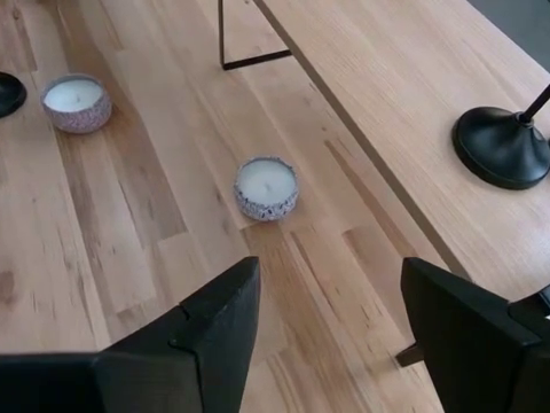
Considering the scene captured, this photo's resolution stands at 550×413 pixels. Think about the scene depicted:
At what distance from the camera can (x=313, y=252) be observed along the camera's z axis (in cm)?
36.1

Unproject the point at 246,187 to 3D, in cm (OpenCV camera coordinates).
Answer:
(-2.6, -1.8, 35.7)

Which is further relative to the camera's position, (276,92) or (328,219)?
(276,92)

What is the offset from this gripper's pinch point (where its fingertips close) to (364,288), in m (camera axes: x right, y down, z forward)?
(0.067, 0.059, 0.238)

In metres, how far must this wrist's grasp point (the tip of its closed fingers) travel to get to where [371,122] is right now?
0.17

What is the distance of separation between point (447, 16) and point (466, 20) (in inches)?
0.76

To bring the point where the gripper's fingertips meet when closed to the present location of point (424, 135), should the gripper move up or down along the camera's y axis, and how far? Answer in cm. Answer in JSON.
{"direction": "up", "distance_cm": 6.7}

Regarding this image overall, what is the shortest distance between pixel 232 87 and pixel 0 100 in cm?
24.7

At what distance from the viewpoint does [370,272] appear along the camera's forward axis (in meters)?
0.35

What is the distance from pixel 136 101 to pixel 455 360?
1.462 ft

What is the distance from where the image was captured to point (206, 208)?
1.239ft

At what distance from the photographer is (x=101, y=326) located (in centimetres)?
31.4

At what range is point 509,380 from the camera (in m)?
0.06

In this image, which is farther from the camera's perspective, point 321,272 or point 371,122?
point 321,272

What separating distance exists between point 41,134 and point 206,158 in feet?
0.57

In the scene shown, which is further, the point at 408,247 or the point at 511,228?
the point at 408,247

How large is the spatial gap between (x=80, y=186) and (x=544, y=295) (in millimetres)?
389

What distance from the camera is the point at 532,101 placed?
279mm

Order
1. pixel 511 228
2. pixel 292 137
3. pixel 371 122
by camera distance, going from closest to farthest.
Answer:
pixel 511 228 → pixel 371 122 → pixel 292 137

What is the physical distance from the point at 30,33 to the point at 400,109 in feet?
1.58

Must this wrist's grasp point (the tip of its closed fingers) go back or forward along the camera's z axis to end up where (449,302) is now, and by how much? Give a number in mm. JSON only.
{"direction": "back", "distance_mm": 31}

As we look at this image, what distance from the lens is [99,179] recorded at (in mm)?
386

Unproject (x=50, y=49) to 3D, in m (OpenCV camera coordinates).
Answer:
(-0.276, -0.193, 0.476)

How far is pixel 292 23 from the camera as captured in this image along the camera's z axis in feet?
1.00

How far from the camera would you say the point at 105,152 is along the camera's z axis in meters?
0.40

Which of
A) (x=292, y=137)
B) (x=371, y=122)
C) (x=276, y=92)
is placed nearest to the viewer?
(x=371, y=122)

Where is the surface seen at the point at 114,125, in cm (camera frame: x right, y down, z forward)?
(-17.7, -8.9, 42.3)
